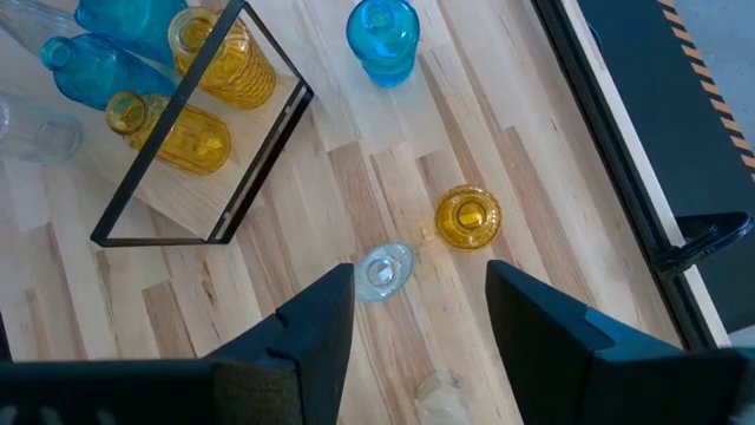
Question: From the tips of the fingers, how far forward along the approach axis is the teal-blue vase seen at x=98, y=71?
Answer: Approx. 0.258 m

Question: sideways and vertical correction to aim the gripper at the teal-blue vase seen at x=98, y=71?
Answer: Left: 0.262 m / up: 0.054 m

